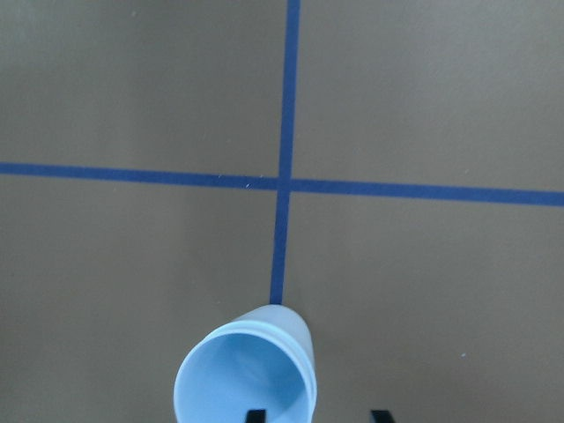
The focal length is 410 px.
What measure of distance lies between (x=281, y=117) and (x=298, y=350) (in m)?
0.172

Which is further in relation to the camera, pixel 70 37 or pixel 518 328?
pixel 70 37

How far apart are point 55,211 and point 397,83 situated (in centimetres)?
29.8

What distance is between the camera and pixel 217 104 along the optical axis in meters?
0.321

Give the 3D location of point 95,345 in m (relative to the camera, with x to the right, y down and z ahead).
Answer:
(-0.157, 0.113, 0.341)

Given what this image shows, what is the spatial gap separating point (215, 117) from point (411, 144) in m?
0.151

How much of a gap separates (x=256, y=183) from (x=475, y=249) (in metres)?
0.168

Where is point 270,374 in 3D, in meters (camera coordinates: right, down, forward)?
(-0.009, 0.126, 0.311)

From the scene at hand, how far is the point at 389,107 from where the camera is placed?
0.980 ft

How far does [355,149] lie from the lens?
0.303 meters

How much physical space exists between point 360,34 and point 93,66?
219mm

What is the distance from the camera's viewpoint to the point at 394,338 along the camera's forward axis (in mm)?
300

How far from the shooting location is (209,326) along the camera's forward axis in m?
0.325

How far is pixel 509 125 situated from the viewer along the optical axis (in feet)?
0.936

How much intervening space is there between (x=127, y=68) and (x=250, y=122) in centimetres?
11.4

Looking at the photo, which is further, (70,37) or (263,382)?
(70,37)

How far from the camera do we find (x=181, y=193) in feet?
1.073

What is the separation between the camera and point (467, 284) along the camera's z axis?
11.47 inches

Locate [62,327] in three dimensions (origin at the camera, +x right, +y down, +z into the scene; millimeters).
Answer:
(-188, 100, 346)

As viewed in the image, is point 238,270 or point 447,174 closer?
point 447,174

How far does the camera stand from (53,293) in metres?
0.348
